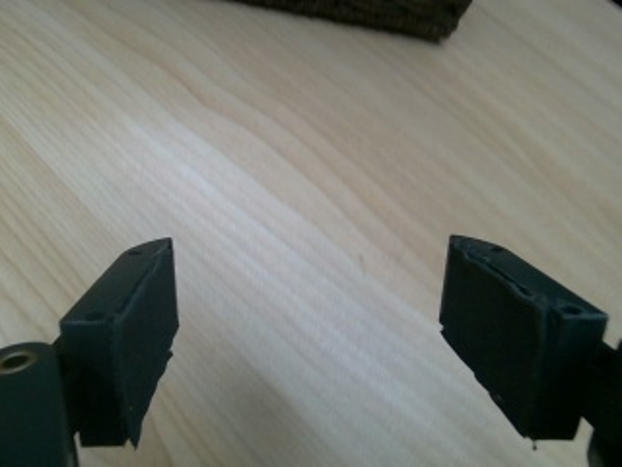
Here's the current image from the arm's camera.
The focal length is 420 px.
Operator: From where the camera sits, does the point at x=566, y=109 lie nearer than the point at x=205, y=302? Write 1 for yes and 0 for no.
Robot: 0
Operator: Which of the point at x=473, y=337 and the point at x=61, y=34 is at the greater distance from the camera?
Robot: the point at x=61, y=34
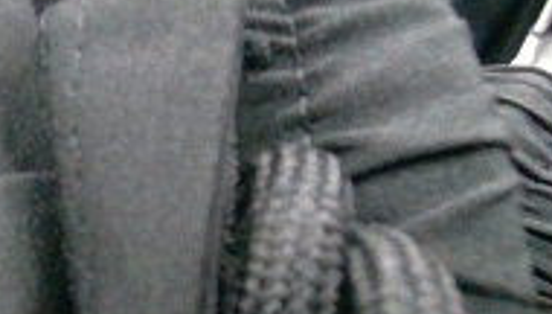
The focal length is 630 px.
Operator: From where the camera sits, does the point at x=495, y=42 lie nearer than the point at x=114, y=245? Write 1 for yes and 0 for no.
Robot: 0
